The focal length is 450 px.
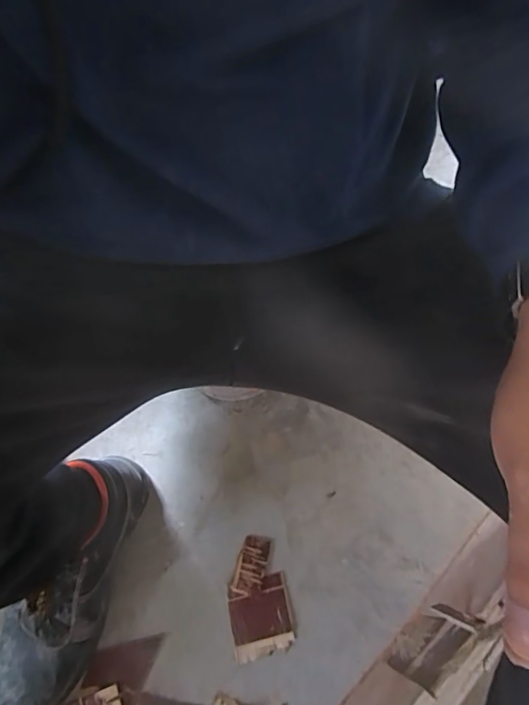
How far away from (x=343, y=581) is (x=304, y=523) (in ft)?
0.267

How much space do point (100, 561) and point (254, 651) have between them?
0.212 meters

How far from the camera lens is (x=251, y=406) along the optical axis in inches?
26.12

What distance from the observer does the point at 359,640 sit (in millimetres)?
534

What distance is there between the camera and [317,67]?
8.91 inches

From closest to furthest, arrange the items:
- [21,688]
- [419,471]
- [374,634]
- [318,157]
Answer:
[318,157]
[21,688]
[374,634]
[419,471]

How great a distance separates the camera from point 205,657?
53.2 centimetres

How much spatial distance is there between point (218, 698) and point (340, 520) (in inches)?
9.58

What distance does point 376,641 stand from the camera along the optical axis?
537 mm

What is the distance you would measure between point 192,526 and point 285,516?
4.83 inches

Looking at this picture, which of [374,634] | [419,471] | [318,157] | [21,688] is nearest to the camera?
[318,157]

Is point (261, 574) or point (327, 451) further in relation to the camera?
point (327, 451)

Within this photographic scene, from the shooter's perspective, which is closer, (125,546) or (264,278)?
(264,278)

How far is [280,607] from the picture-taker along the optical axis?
1.801 feet

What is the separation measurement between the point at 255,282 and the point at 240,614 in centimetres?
45.4

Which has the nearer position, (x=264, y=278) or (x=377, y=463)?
(x=264, y=278)

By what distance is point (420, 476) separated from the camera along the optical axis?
61.9 centimetres

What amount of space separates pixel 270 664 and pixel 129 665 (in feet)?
0.534

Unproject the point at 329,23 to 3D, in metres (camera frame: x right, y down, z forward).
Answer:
(0.031, -0.156, 0.215)

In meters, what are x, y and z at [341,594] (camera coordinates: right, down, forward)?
(0.095, 0.297, 0.556)

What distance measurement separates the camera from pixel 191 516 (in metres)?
0.600

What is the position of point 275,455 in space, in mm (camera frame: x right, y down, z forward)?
(15, 144, 637)

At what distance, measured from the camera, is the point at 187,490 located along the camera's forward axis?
61.6cm
